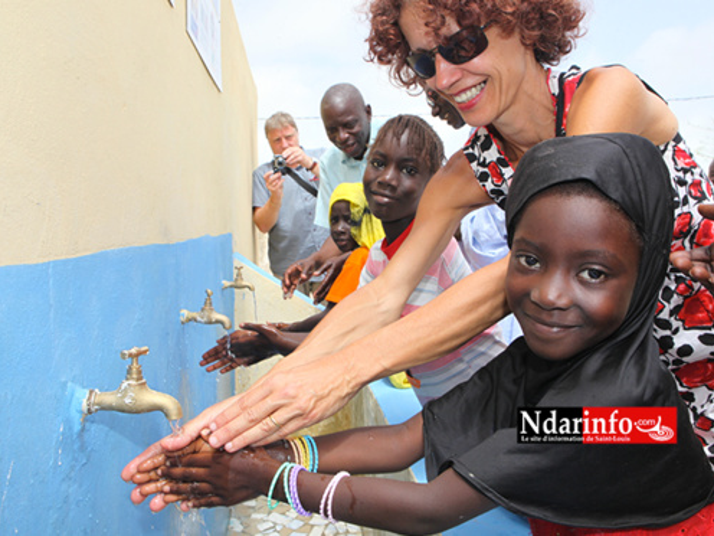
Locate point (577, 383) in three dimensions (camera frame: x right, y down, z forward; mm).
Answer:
(444, 233, 1095)

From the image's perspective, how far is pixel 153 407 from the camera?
1147 mm

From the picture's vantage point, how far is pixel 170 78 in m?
2.19

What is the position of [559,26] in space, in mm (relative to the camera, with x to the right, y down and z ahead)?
(573, -682, 1545)

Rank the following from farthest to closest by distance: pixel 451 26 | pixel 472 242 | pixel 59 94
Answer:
1. pixel 472 242
2. pixel 451 26
3. pixel 59 94

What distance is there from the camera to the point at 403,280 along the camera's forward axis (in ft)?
6.02

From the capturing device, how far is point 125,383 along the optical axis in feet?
3.72

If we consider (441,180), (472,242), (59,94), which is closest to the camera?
(59,94)

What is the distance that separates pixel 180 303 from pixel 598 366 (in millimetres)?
1719

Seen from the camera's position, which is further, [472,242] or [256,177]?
[256,177]

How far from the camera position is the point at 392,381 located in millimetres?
3064

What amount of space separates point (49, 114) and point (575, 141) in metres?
1.02

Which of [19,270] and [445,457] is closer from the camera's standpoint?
[19,270]

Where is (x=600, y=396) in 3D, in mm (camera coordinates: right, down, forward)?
(475, 251, 1060)

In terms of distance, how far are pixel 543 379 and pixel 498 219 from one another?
7.01ft

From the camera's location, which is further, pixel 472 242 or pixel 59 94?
pixel 472 242

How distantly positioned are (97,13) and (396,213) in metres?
1.43

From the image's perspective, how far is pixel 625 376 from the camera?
1071 mm

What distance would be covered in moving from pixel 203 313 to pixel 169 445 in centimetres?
115

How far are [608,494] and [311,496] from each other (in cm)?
58

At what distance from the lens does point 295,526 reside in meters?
3.34

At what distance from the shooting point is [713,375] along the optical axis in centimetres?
140

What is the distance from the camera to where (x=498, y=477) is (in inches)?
41.2
